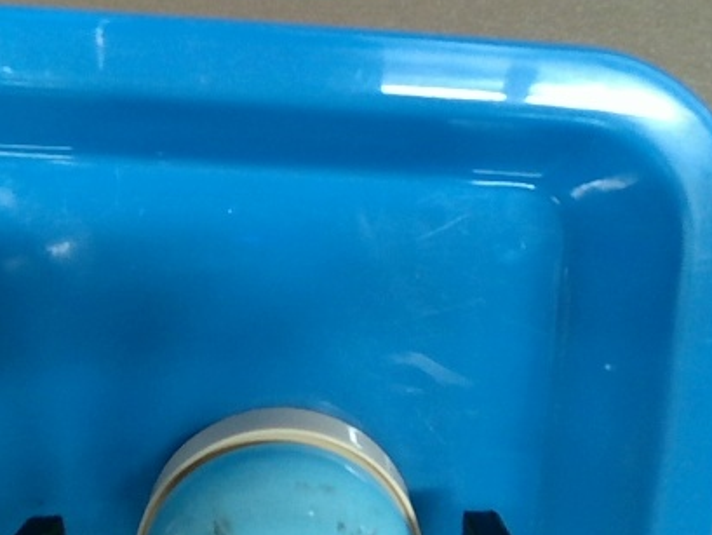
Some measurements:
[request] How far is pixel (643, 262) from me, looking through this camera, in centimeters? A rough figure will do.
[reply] 14
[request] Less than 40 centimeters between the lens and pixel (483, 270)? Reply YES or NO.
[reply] YES
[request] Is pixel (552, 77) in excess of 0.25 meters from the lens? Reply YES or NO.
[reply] NO
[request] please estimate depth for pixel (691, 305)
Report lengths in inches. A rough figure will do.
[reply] 5
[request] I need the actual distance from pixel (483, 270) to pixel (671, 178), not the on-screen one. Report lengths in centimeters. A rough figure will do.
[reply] 4
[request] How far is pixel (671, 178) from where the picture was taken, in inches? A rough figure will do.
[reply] 5
